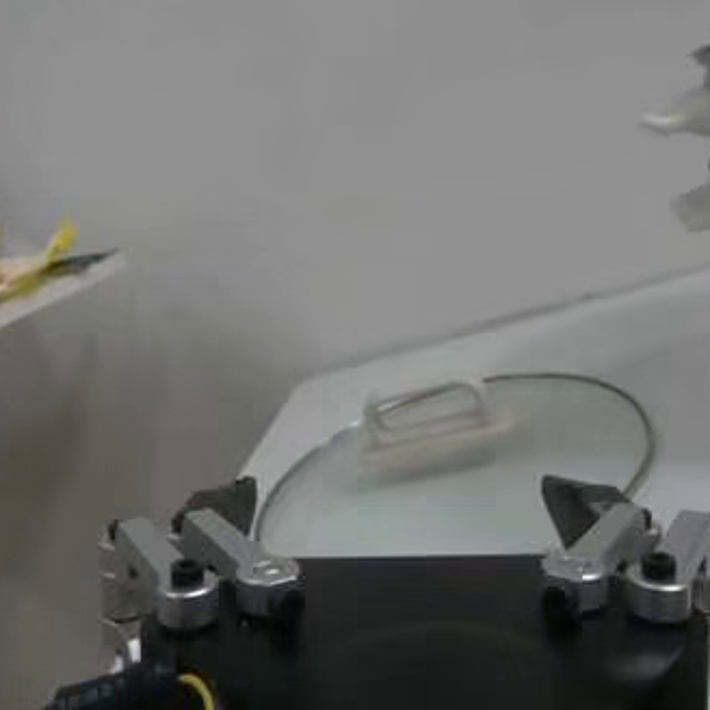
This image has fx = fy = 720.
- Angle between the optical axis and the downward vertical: 73 deg
